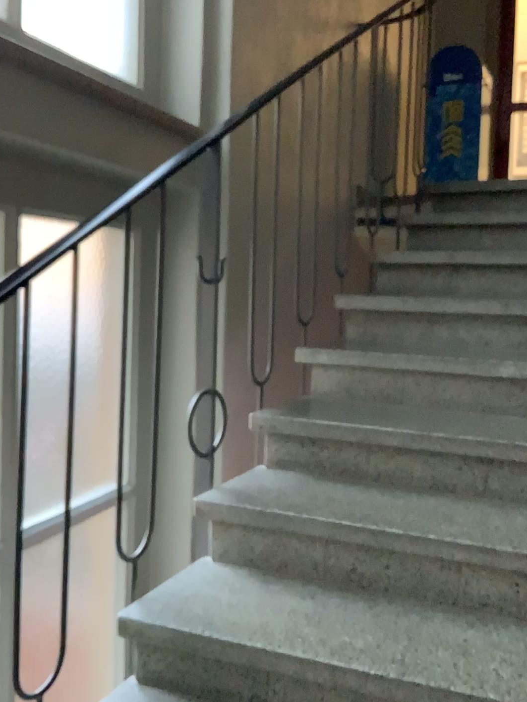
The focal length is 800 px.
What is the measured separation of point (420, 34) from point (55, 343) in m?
2.89

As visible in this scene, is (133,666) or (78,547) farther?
(78,547)

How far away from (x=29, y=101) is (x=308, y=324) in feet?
4.36

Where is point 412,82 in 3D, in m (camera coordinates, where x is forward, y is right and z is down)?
(3.95, 0.75, -1.35)

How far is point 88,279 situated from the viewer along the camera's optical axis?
1668 mm

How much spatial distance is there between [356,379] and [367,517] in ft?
2.23

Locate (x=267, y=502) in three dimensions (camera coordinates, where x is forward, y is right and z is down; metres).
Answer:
(1.95, 0.01, 0.37)

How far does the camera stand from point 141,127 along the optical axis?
2.18 metres

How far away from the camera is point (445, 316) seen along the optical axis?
8.77 ft

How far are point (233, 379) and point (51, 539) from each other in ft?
3.03

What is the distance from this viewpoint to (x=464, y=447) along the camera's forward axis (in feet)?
6.53

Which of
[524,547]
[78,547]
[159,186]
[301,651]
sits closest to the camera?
[301,651]

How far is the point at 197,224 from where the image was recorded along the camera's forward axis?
2.62 meters

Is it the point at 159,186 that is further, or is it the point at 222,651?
the point at 159,186

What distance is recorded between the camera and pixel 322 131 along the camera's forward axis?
9.50 feet

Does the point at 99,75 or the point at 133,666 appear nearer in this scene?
the point at 133,666

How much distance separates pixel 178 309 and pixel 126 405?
0.78m

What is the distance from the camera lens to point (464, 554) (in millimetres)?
1726

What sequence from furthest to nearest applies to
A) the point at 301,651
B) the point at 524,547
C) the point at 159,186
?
the point at 159,186 > the point at 524,547 > the point at 301,651

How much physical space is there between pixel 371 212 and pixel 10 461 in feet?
5.96

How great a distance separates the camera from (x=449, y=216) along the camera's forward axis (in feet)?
10.5

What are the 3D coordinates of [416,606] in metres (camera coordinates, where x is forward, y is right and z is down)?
(1.76, 0.33, 0.55)

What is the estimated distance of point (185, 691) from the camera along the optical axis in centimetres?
170
